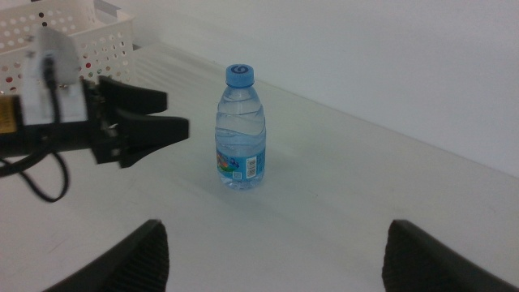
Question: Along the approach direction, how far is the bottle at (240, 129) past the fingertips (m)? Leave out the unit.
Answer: 0.310

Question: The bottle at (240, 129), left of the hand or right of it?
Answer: left

